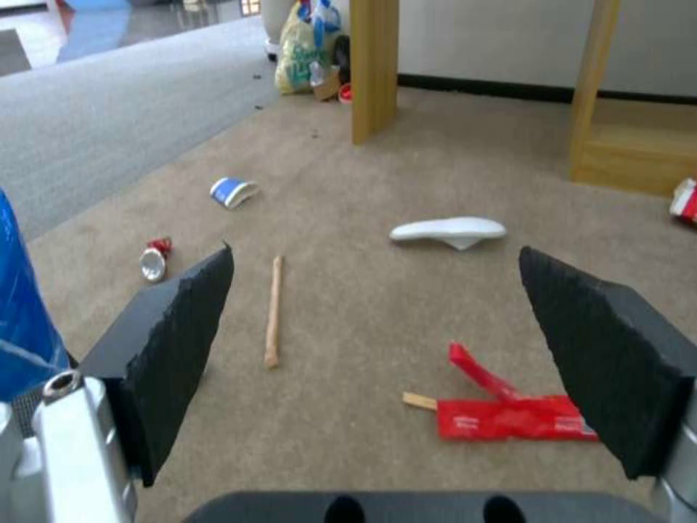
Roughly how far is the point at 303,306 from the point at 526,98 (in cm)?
134.7

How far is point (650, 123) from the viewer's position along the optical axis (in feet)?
3.278

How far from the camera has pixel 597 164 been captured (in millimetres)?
939

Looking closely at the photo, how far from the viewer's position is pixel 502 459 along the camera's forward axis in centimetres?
46.2

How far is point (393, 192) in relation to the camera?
995mm

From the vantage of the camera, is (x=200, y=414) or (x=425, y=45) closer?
(x=200, y=414)

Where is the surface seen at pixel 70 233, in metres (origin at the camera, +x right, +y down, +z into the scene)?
(-0.744, -0.052, 0.928)

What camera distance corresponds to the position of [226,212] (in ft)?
3.170

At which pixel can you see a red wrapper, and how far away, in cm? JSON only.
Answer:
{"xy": [508, 416], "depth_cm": 47.3}

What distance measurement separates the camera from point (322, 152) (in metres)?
1.225

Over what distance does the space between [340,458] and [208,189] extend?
2.681ft

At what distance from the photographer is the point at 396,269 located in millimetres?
754

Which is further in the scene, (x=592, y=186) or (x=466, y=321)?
(x=592, y=186)

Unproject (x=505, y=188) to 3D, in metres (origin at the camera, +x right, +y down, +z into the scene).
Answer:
(0.439, -0.149, 0.971)

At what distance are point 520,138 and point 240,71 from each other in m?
1.730

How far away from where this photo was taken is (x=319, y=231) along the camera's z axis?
876 mm

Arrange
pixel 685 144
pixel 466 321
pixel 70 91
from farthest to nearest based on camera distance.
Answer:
pixel 70 91, pixel 685 144, pixel 466 321

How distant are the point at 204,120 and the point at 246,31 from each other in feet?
7.506
